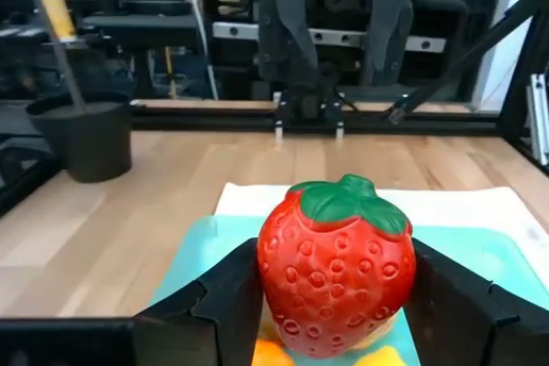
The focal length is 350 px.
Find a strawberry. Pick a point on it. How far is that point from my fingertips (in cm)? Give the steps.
Where the fingertips would meet: pixel (333, 254), depth ≈ 11.0 cm
Strawberry: pixel (335, 252), depth ≈ 7.5 cm
Forward = object depth − fingertip depth = 7.5 − 11.0 = -3.5 cm
Right of the fingertips ≈ -0.3 cm
Down from the fingertips ≈ -0.6 cm
Straight-line distance = √(forward² + right² + down²) = √((-3.5)² + (-0.3)² + (-0.6)²) = 3.6 cm
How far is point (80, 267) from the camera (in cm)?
32.6
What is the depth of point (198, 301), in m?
0.065
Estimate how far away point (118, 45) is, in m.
0.930
